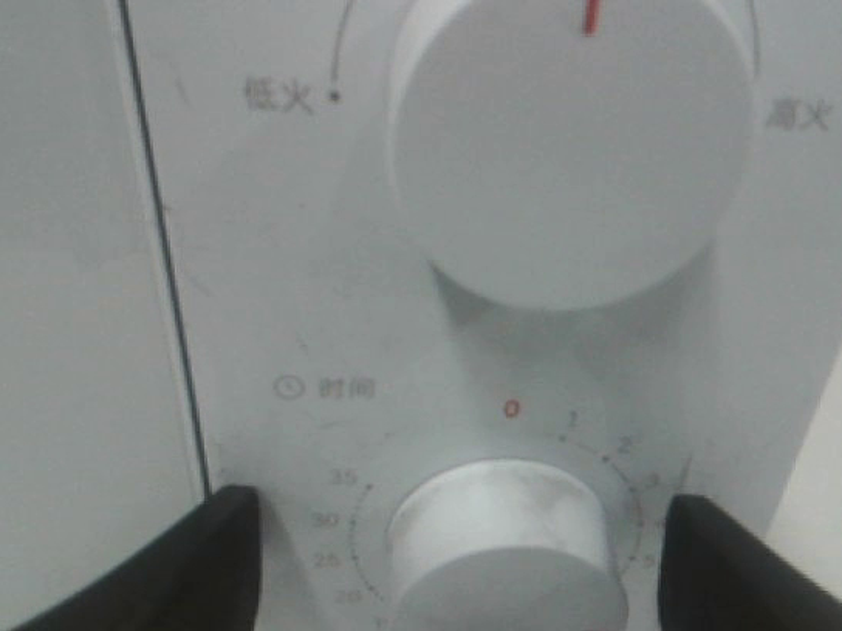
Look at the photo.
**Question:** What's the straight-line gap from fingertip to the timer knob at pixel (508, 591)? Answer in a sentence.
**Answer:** From the fingertips, the distance to the timer knob at pixel (508, 591) comes to 10 mm.

